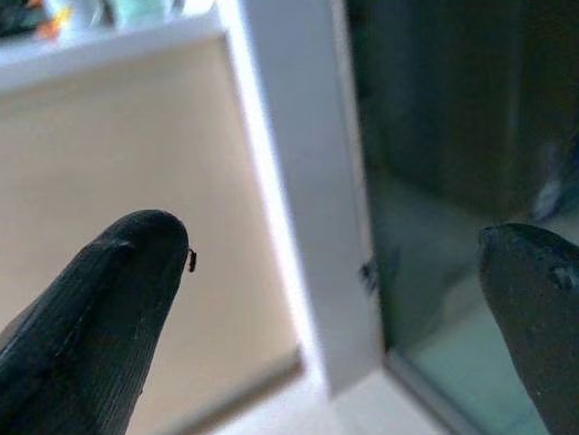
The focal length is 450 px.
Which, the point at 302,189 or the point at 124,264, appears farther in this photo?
the point at 302,189

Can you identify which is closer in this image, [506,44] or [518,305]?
[518,305]

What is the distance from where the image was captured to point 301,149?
0.649m

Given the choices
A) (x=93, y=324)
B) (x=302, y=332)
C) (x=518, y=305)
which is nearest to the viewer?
(x=93, y=324)

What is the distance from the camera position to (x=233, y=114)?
0.666 metres

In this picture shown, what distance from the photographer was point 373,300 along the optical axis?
84.6 centimetres

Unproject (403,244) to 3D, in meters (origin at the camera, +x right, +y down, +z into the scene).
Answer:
(0.260, 0.061, 1.031)

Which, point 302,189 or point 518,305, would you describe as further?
point 302,189

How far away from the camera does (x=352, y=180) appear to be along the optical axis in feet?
2.345

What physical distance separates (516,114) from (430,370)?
1.899 ft

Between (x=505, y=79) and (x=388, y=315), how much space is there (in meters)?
0.553

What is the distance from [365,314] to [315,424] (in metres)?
0.245

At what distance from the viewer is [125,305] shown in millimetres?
74

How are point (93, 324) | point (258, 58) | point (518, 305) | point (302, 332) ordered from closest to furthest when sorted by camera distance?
point (93, 324) → point (518, 305) → point (258, 58) → point (302, 332)

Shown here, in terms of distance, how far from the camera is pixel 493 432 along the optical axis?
0.796m

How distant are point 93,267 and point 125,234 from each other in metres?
0.011

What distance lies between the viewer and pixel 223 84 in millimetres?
641

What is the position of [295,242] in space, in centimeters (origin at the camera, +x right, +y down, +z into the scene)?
(1.0, 3.9, 72.3)

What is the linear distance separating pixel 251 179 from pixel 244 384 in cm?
42.9

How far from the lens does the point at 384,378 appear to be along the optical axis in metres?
0.937

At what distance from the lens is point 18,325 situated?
0.064m

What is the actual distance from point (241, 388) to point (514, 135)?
0.807 m

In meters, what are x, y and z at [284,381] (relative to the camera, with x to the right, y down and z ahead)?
(-0.010, 0.335, 0.944)
